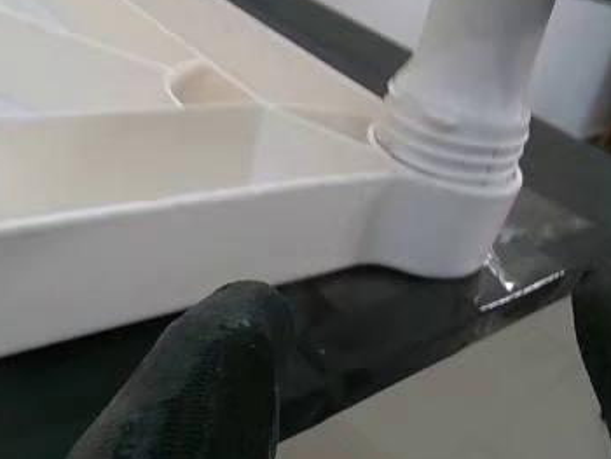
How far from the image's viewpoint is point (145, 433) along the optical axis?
6.6 centimetres

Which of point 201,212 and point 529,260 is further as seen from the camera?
point 529,260

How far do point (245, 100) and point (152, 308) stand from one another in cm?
9.8

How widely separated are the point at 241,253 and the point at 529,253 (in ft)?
0.46

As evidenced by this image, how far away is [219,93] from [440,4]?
0.09m

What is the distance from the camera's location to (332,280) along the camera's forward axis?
9.91 inches

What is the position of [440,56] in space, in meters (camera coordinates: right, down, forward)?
(0.045, -0.057, 0.234)

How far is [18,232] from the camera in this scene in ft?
0.54

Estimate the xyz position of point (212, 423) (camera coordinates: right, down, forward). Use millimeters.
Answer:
(-9, 19, 70)

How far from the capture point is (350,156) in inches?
9.69

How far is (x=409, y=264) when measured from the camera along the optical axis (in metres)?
0.25

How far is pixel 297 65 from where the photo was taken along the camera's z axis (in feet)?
1.01

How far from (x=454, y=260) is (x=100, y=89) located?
0.483 ft

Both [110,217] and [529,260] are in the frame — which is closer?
[110,217]

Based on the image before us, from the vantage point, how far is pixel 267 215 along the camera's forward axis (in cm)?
21.2

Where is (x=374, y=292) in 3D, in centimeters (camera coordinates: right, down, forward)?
(2.4, 2.2, 25.0)

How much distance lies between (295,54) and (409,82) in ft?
0.27

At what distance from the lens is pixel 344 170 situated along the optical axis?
0.815ft

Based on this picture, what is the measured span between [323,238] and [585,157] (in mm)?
246

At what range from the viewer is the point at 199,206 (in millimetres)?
193
